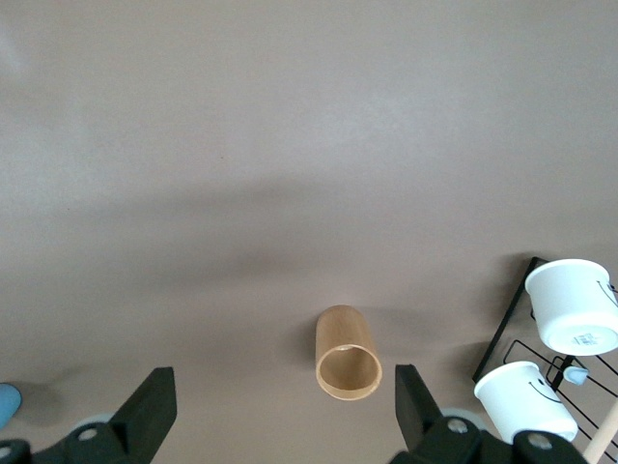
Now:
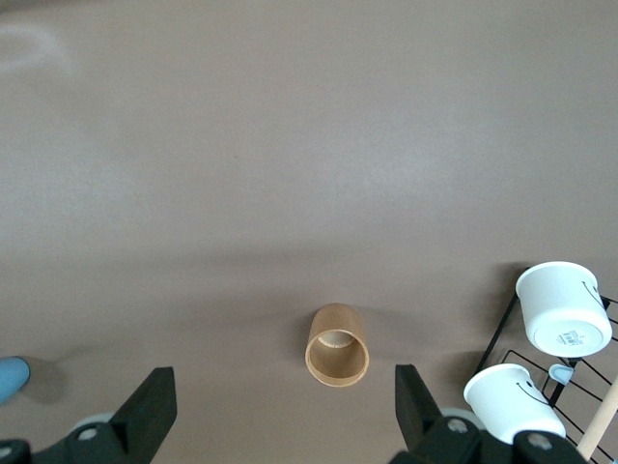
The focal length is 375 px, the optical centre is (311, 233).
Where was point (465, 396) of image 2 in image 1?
[476, 396]
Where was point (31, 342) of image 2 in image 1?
[18, 367]
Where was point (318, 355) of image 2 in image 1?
[327, 367]
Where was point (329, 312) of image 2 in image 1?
[335, 319]
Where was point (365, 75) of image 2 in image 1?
[360, 59]
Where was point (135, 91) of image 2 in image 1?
[98, 88]
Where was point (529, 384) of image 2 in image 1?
[541, 381]
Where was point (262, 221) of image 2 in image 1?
[255, 226]
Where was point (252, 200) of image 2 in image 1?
[243, 204]
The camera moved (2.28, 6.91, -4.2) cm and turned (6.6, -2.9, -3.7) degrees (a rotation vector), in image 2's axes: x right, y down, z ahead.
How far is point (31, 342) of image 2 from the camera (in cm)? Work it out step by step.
Match in image 1: (18, 367)
Lens distortion: small
Without the rotation = (18, 367) rotated by (-6.6, 2.9, 3.7) degrees = (26, 392)
Disparity in y = 392 - 342 = 50 px
Pixels from centre = 392 - 233 = 159 px
Depth = (focal length * move down - pixels from centre * move ahead) / disparity = (375 * 6.91 - 159 * (-4.2)) / 50 = (2591.25 - (-667.8)) / 50 = 3259.05 / 50 = 65.2 cm
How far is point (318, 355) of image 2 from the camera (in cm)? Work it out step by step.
Match in image 1: (327, 367)
Lens distortion: small
Without the rotation = (327, 367) rotated by (-6.6, 2.9, 3.7) degrees = (337, 420)
Disparity in y = 420 - 355 = 65 px
Pixels from centre = 420 - 233 = 187 px
Depth = (focal length * move down - pixels from centre * move ahead) / disparity = (375 * 6.91 - 187 * (-4.2)) / 65 = (2591.25 - (-785.4)) / 65 = 3376.65 / 65 = 51.9 cm
